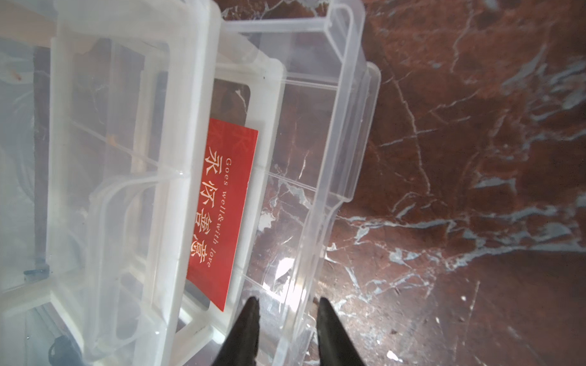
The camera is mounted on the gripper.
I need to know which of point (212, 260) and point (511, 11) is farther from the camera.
Point (212, 260)
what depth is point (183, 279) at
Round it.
5 inches
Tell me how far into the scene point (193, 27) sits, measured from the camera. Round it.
4 inches
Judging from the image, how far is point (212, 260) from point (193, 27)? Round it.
6 inches
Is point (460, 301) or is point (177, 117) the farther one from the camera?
Point (460, 301)
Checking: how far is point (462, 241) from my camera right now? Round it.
5 inches
